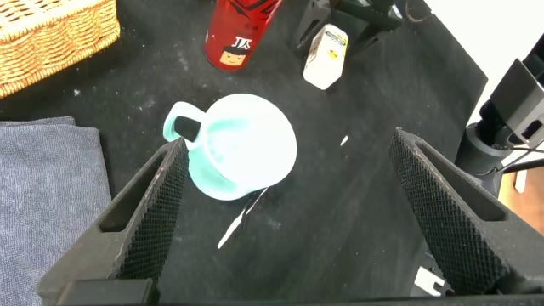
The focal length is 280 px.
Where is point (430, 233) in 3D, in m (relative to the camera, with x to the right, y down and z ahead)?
(0.057, 0.028, 0.094)

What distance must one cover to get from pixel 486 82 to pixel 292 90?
0.580 metres

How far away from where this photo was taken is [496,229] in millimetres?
73

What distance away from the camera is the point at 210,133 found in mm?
203

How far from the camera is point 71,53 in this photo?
0.254 meters

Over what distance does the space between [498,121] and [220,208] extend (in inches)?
18.97

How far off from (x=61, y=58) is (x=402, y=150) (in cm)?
29.2

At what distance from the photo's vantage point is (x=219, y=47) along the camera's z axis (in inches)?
12.02

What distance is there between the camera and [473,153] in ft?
1.655

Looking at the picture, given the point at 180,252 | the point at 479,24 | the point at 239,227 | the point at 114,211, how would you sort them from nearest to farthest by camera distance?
the point at 114,211
the point at 180,252
the point at 239,227
the point at 479,24

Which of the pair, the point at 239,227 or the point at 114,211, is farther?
the point at 239,227

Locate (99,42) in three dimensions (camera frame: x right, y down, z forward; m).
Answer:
(-0.168, -0.110, 0.272)

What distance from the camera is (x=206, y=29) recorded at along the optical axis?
34.6 centimetres

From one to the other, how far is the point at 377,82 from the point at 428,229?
42.1 centimetres

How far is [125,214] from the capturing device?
7.9cm

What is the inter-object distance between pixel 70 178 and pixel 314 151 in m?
0.264

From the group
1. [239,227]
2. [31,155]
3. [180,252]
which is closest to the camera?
[31,155]

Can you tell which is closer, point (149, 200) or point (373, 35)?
point (149, 200)

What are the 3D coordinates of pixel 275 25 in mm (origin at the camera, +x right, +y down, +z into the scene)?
(13, -186, 403)

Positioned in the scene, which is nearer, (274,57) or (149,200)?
(149,200)

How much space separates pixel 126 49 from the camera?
29.3 cm

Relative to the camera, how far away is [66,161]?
218mm

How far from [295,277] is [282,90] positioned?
23.0 cm
